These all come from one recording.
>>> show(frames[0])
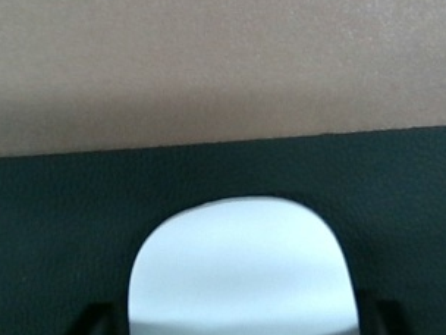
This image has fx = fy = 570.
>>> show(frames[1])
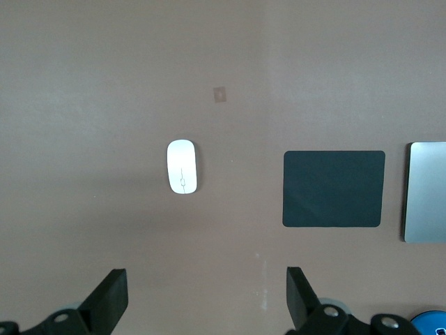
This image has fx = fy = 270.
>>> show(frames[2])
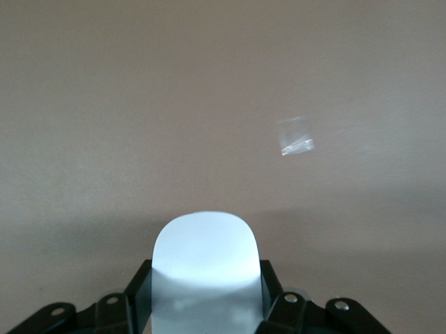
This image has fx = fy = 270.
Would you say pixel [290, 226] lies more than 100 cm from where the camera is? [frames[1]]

No

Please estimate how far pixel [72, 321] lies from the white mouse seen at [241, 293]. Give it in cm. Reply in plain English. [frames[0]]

Around 5.0 cm.

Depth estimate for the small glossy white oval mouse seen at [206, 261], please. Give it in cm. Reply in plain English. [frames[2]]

14.4 cm or so.

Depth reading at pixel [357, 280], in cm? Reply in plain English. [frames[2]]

Close to 21.0 cm.

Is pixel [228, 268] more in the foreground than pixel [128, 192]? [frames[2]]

Yes

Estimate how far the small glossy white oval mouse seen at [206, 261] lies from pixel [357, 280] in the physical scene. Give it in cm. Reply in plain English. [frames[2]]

Around 13.7 cm.

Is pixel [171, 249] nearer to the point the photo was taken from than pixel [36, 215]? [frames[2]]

Yes

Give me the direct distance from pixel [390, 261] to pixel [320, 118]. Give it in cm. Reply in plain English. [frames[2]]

Approximately 12.5 cm.

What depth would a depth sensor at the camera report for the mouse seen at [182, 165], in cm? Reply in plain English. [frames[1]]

I'd estimate 55.8 cm.

